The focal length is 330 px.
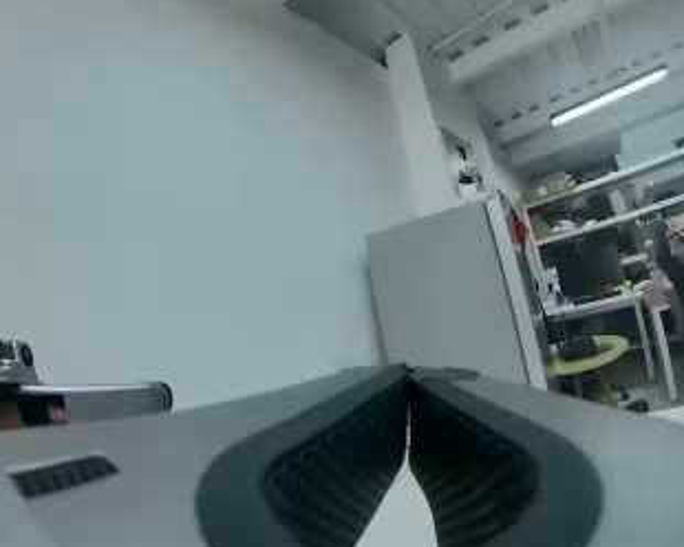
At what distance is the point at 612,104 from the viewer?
2663 mm

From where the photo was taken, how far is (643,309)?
2.35 m

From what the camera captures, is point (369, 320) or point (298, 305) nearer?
point (298, 305)

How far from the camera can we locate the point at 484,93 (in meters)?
2.72

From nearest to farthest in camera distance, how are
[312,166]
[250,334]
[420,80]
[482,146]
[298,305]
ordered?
[250,334] → [298,305] → [312,166] → [420,80] → [482,146]

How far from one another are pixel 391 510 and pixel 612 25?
3.39m

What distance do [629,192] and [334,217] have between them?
3.36m

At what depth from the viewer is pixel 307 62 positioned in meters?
1.44

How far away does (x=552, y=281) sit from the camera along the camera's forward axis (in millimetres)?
2913

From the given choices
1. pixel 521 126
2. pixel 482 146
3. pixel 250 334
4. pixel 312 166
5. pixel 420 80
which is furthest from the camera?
pixel 521 126

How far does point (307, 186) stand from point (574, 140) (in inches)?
139.40

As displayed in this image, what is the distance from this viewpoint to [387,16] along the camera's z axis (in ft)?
5.64

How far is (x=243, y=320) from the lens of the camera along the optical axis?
3.349ft

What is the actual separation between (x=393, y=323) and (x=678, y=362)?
2781 mm

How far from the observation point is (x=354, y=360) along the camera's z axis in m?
1.28

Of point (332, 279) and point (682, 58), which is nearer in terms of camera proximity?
point (332, 279)

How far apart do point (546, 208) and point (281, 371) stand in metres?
3.57

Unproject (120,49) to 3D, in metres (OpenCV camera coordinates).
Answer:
(-0.737, -0.654, 0.836)

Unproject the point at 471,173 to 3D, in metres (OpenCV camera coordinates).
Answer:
(0.823, -0.634, 1.956)

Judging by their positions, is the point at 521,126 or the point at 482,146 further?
the point at 521,126

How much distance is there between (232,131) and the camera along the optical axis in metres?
1.10

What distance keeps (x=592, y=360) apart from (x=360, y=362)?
1.09 m

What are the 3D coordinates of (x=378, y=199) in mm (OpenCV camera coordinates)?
(174, -361, 1605)
